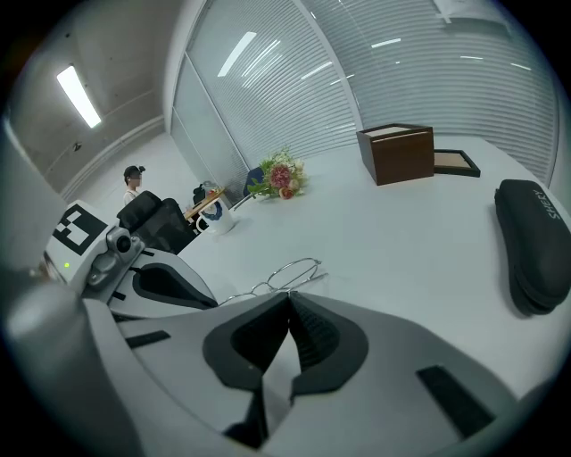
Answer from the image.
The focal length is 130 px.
**Question:** How far into the scene is the brown box seen at 398,153, counting from the camera?
**Answer:** About 18.5 cm from the camera.

**Question:** How far into the scene is point 191,184, counting from the camera?
**Answer:** About 258.7 cm from the camera.

**Question:** How far into the scene is point 202,207, counting from the camera?
**Answer:** About 146.1 cm from the camera.

